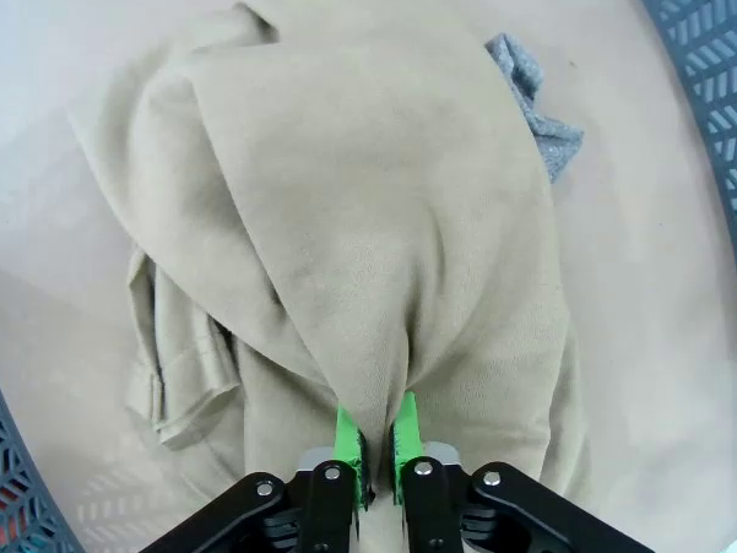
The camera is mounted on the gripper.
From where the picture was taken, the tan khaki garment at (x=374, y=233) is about thirteen centimetres away.
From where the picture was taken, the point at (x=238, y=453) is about twenty centimetres away.
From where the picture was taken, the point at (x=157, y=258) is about fourteen centimetres away.
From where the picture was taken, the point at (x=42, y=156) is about nineteen centimetres away.
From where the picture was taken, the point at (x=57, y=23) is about eighteen centimetres away.
